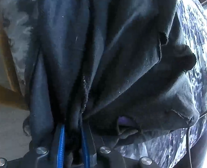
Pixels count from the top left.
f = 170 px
How much deeper does the point at (x=36, y=98) sit in the image than the point at (x=101, y=161)? Tell me briefly.
It's 20 mm farther away.

Can you tell how far the point at (x=50, y=155) is from the camera? Tell me briefly.
Maybe 68 mm.

nearer the camera? the point at (x=38, y=102) or the point at (x=28, y=159)
Tell me briefly.
Should be the point at (x=28, y=159).

Distance of the point at (x=103, y=160) from the lens? Tell me briefly.
The depth is 69 mm.

how far is it the point at (x=103, y=160) to the point at (x=92, y=159)
Tell me briefly.
approx 5 mm

From the camera's point of view, is the point at (x=92, y=159) more than 30 mm away? Yes or no?
Yes.

